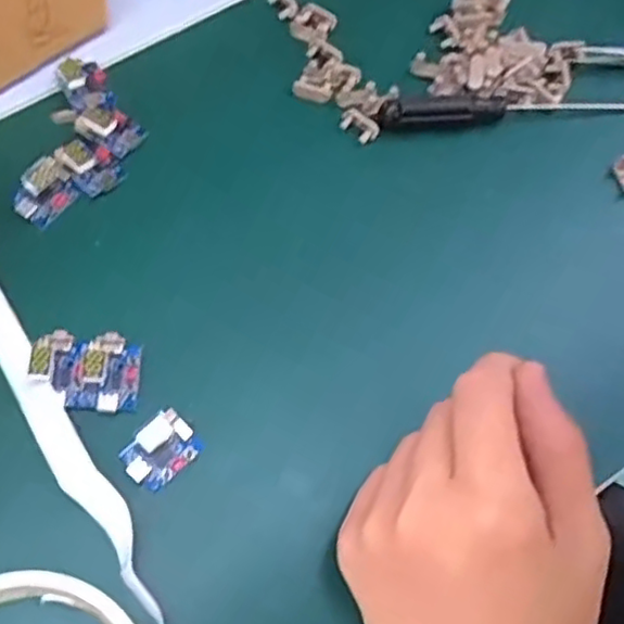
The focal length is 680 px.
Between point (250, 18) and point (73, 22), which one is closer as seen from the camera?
point (73, 22)

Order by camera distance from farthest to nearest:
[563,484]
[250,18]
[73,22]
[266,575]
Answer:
[250,18] > [73,22] > [266,575] > [563,484]

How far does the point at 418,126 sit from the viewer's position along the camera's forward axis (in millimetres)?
360

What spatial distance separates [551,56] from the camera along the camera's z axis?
15.41 inches

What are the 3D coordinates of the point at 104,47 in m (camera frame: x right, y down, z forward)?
(-0.108, -0.132, 0.360)

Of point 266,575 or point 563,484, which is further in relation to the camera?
point 266,575

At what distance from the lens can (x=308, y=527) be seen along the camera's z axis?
0.895 ft

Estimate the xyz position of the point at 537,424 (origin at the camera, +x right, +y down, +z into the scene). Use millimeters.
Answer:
(71, 38, 231)

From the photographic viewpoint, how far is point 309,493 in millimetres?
282

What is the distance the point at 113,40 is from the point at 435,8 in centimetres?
19.2

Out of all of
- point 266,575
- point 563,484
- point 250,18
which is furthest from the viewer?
point 250,18

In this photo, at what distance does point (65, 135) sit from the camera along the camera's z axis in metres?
0.34

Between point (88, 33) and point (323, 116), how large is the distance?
0.416 feet

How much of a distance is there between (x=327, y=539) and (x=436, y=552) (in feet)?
0.24

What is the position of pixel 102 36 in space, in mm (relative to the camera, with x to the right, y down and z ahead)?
(-109, -138, 362)

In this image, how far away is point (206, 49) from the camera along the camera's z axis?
1.230 feet

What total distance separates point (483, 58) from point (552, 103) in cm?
4.1

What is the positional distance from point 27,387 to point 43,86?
0.537 feet

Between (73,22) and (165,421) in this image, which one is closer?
(165,421)

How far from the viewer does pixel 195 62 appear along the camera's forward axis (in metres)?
0.37

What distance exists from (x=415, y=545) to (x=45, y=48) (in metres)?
0.29

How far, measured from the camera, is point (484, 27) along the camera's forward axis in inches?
15.40

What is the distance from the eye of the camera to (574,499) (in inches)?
8.91
